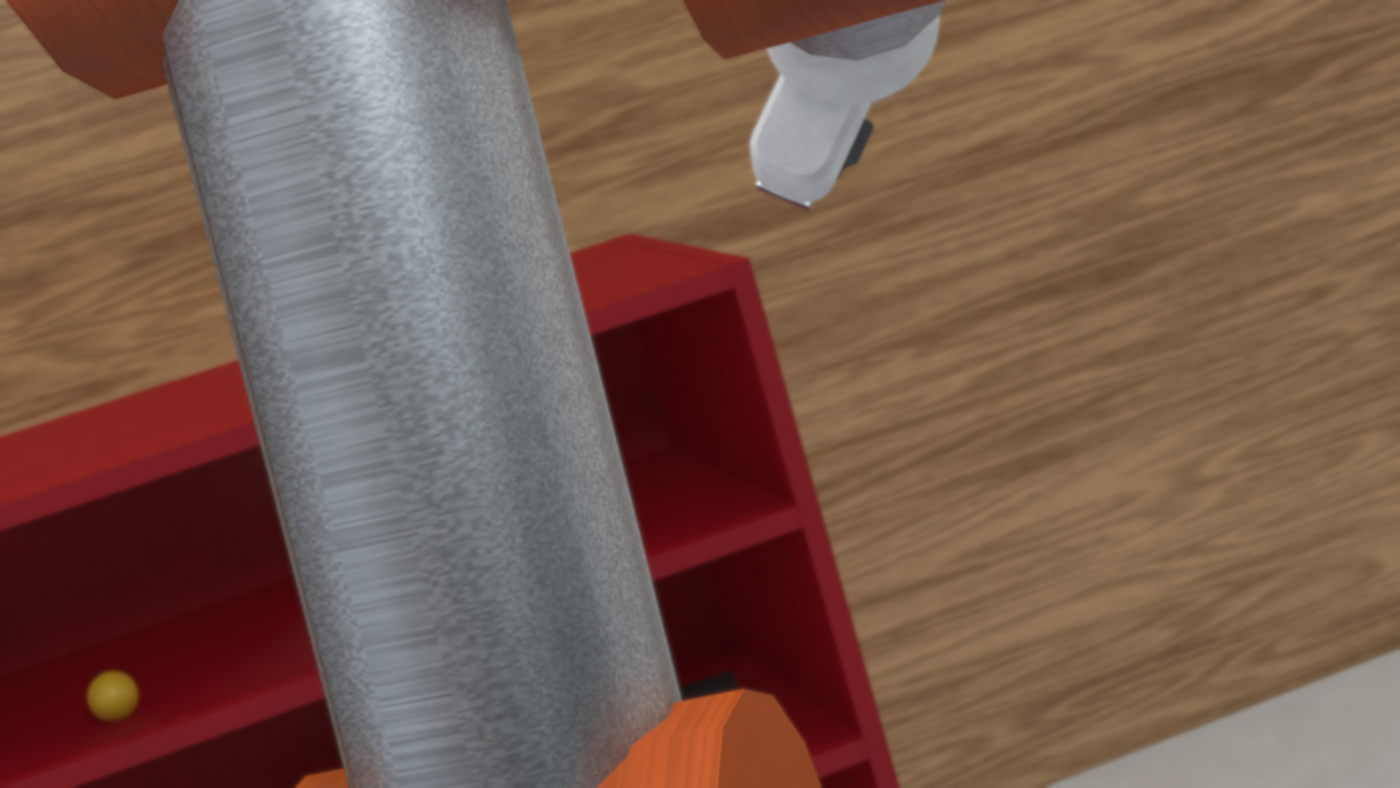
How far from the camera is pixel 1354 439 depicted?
9.599ft

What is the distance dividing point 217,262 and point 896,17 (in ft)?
1.116

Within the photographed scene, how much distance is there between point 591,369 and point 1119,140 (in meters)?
2.335

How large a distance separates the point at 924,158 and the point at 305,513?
7.441ft

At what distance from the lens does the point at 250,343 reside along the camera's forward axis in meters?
0.522

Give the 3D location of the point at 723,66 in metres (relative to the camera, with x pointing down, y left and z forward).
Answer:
(-0.332, -0.024, 2.681)

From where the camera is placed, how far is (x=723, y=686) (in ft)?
5.936

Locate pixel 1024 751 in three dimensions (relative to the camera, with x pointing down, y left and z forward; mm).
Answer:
(386, -351, 2857)

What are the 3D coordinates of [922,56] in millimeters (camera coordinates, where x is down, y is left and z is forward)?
(-114, -75, 890)

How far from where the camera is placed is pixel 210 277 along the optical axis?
100.87 inches

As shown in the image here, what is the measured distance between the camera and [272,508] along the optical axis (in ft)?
6.118

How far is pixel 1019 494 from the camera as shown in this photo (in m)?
2.822

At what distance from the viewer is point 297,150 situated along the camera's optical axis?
19.88 inches

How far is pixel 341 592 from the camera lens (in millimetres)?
517

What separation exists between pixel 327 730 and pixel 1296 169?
1.423 meters

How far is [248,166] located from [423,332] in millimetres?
47

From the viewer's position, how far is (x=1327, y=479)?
9.586 ft

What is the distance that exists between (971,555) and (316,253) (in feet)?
7.692
